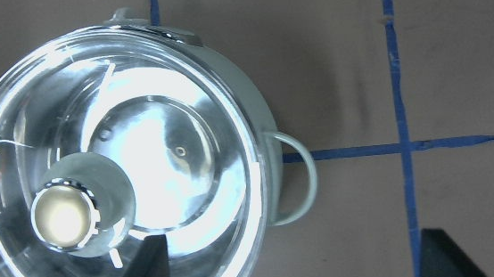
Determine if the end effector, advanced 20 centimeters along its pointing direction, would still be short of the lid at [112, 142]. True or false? true
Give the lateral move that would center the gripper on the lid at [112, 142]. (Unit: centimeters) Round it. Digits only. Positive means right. -16
